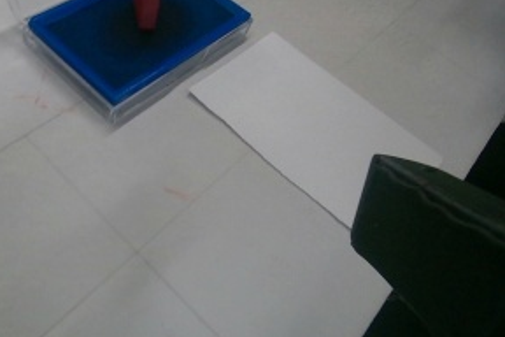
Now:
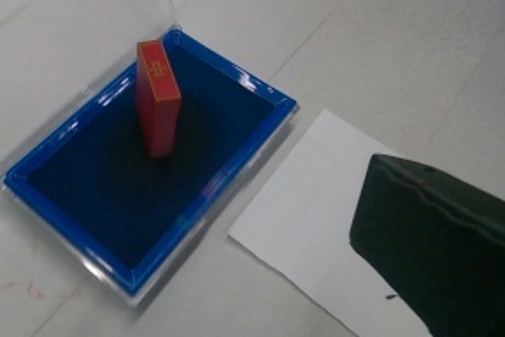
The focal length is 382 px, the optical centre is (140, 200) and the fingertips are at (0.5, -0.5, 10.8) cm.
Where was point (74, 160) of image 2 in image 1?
[83, 20]
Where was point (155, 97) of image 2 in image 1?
out of view
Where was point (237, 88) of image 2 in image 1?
out of view
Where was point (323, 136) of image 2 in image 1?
[270, 47]
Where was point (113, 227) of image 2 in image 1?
[105, 63]
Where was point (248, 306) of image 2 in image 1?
[196, 136]
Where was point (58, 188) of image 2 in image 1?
[69, 35]
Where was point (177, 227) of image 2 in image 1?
[152, 71]
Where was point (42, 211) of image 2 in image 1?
[55, 45]
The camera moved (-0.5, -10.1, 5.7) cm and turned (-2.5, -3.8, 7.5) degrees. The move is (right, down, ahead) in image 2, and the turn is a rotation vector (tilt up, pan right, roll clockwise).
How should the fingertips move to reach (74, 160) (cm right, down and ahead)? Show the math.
Match in image 1: (83, 20)
Lens distortion: small
With the camera's turn undone = (83, 20) rotated by (2.5, 3.8, -7.5) degrees = (83, 9)
Disparity in y = 9 − 160 = -151 px
Pixels from centre = 9 − 200 = -191 px
Depth = (focal length × move down − pixels from centre × move ahead) ÷ disparity = (382 × (-10.1) − (-191) × 5.7) ÷ (-151) = (-3858.2 − (-1088.7)) ÷ (-151) = -2769.5 ÷ (-151) = 18.3 cm
Right of the camera = (x − centre x) × depth ÷ focal length = (74 − 140) × 18.3 ÷ 382 = -3.2 cm
Down from the camera = (y − centre y) × depth ÷ focal length = (160 − 200) × 18.3 ÷ 382 = -1.9 cm
From the fingertips = (right, down, depth) − fingertips = (-3.2, -1.9, 18.3) − (0.5, -0.5, 10.8) = (-3.7, -1.4, 7.5) cm
If I closed now, would that point be between the fingertips? no
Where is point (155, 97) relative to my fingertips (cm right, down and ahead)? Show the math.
Match in image 1: out of view, so can't triangulate
Estimated depth ≈ 14.6 cm
Right of the camera = (x − centre x) × depth ÷ focal length = (155 − 140) × 14.6 ÷ 382 = 0.6 cm
Down from the camera = (y − centre y) × depth ÷ focal length = (97 − 200) × 14.6 ÷ 382 = -3.9 cm
From the fingertips = (right, down, depth) − fingertips = (0.6, -3.9, 14.6) − (0.5, -0.5, 10.8) = (0.1, -3.4, 3.8) cm
If I closed now, would that point be between the fingertips? no
